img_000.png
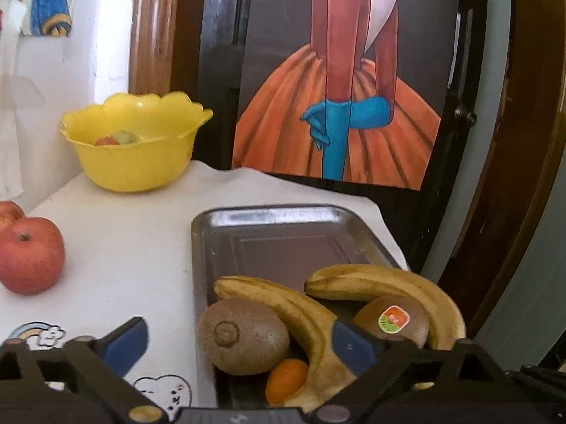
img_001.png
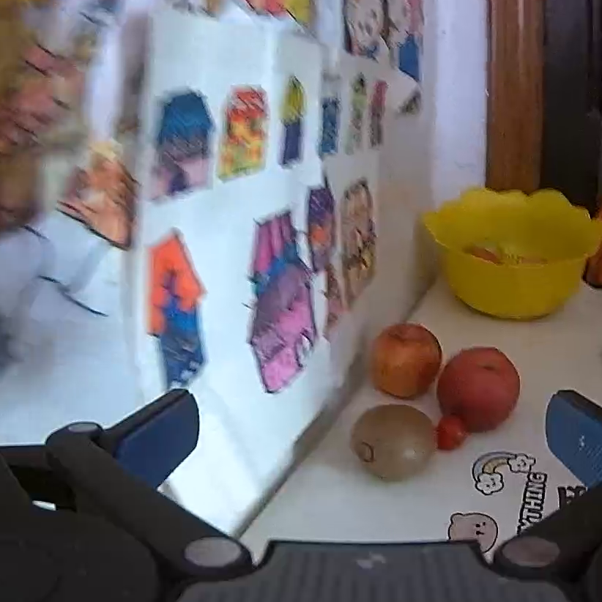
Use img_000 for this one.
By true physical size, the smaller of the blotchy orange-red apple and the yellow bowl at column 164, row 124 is the blotchy orange-red apple.
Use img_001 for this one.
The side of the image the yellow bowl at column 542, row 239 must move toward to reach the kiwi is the left.
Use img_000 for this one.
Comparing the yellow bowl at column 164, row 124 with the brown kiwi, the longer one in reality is the yellow bowl.
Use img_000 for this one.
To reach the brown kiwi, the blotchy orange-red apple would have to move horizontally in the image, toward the right.
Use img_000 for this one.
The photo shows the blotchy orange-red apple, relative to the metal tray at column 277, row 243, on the left.
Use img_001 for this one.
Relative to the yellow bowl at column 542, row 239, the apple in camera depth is closer.
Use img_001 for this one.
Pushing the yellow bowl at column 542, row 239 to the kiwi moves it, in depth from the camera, closer
